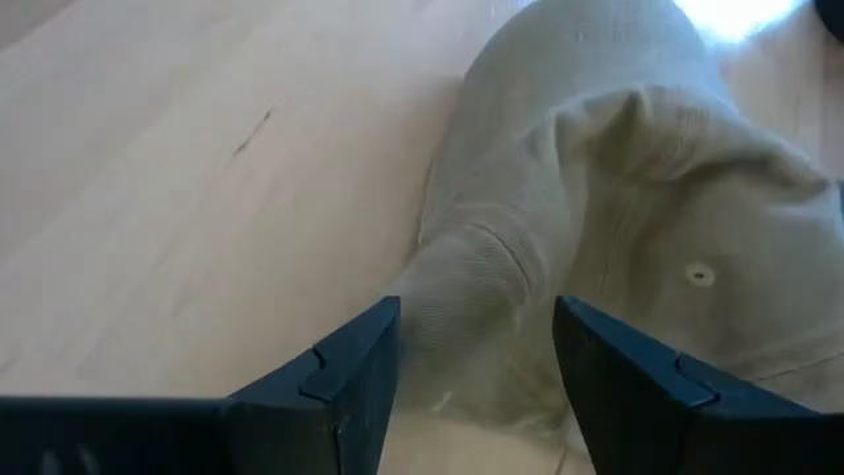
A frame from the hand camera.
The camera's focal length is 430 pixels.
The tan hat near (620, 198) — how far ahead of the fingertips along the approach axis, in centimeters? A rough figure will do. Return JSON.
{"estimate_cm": 4}
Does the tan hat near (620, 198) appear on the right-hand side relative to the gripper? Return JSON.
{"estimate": true}
